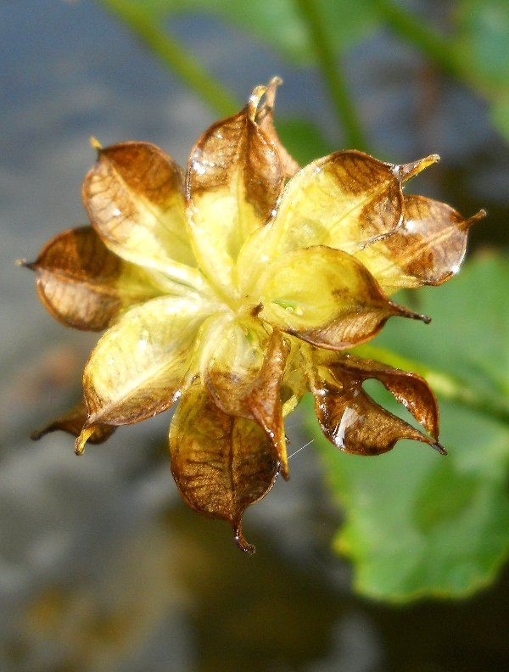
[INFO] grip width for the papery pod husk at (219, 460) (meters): 0.006
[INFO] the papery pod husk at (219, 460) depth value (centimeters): 8.2
